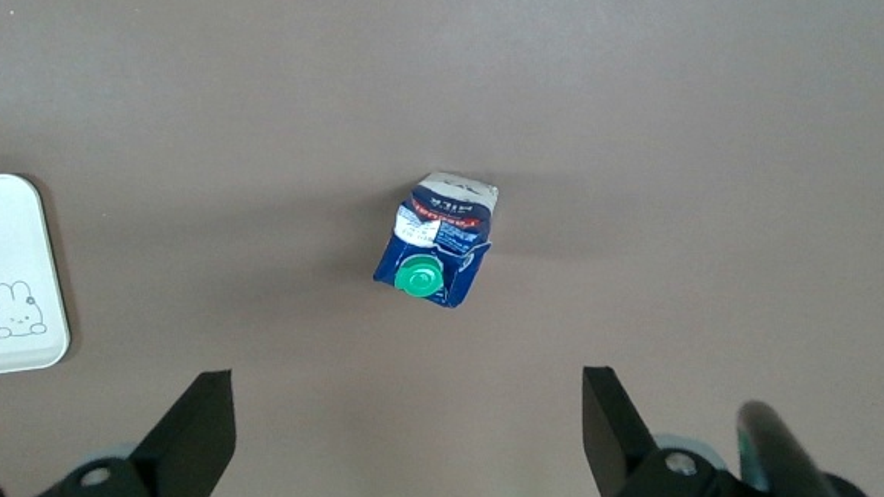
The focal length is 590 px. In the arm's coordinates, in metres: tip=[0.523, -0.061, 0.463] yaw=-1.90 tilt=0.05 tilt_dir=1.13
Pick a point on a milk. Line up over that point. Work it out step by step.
Milk: at (439, 240)
Spot straight below the gripper: (453, 173)
Offset right in the picture ≈ -0.006 m
Offset up in the picture ≈ -0.026 m
Picture right, in the arm's axes = (cos(yaw), sin(yaw)) = (cos(-1.90), sin(-1.90)) = (-0.323, -0.946)
Picture up, in the arm's axes = (-sin(yaw), cos(yaw)) = (0.946, -0.323)
Move = offset right × picture right + offset up × picture up = -0.006 × (-0.323, -0.946) + (-0.026) × (0.946, -0.323) = (-0.023, 0.014) m
New position = tip + move = (0.523, -0.061) + (-0.023, 0.014) = (0.500, -0.047) m
Distance to move = √((-0.023)² + 0.014²) = 0.027 m
Lined up already (within 0.02 m)? 0.027 ≥ 0.02, so no
